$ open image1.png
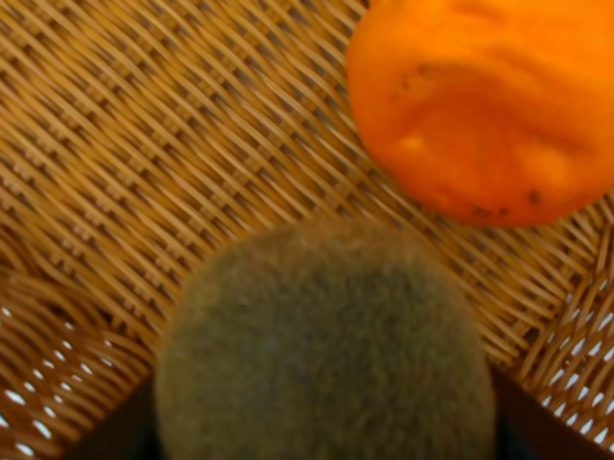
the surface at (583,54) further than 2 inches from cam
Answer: Yes
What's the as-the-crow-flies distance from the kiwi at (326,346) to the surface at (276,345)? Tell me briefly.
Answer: Just about 0.3 inches.
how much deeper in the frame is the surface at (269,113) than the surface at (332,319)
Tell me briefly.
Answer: By about 3.4 inches.
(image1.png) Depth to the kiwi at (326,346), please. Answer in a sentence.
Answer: The kiwi at (326,346) sits about 3.5 inches away.
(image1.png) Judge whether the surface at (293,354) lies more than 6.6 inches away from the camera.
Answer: No
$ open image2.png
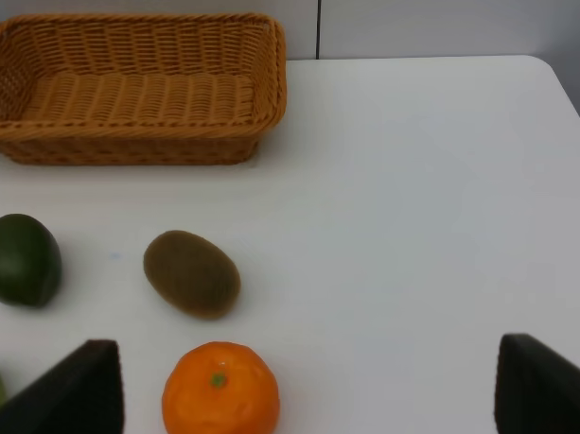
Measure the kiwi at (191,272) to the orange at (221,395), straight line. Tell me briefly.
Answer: roughly 4.2 inches
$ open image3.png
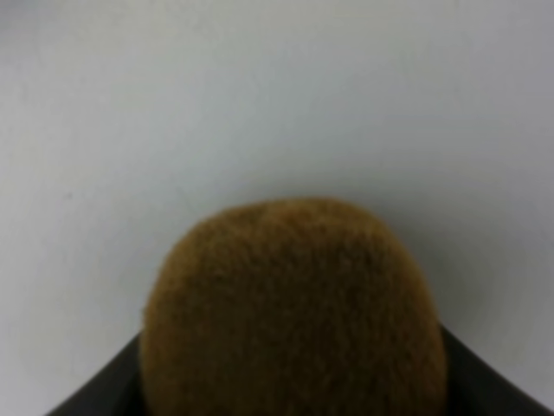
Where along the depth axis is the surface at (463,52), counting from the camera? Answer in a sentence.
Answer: I'd estimate 4.5 inches.
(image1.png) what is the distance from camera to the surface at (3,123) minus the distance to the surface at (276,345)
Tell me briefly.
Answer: 2.9 inches, approximately.
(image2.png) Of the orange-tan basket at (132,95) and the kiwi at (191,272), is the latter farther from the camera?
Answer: No
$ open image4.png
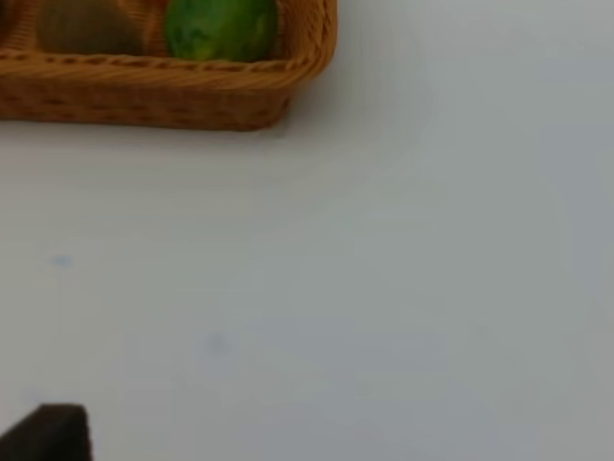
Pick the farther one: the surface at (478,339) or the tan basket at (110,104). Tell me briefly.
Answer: The tan basket at (110,104), I'd say.
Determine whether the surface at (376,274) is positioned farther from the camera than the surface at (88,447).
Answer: Yes
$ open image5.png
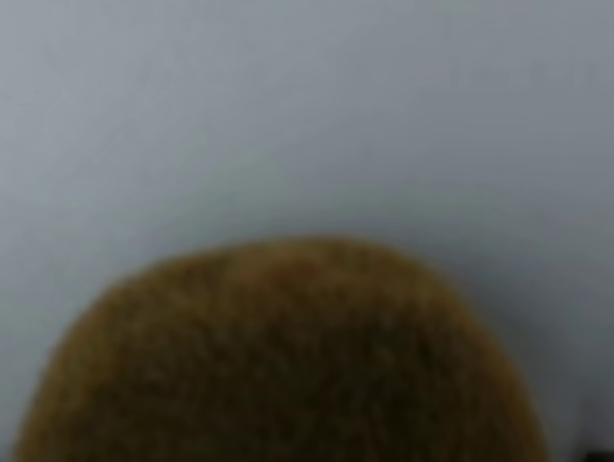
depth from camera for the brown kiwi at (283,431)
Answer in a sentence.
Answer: It's roughly 3.5 inches from the lens.
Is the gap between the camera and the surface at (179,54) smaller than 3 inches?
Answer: No
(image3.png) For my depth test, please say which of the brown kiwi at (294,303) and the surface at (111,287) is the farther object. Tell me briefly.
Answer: The surface at (111,287).
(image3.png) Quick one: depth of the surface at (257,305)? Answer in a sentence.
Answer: It's 3.5 inches away.
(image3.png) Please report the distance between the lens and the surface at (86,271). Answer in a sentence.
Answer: The depth is 4.9 inches.
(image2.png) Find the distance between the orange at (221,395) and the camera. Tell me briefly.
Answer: Approximately 13.3 inches.
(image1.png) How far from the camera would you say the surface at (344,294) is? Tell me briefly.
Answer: Around 3.6 inches.
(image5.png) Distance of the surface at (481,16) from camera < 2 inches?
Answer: No
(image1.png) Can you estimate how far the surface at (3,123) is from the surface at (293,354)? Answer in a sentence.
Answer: It's about 4.8 inches.
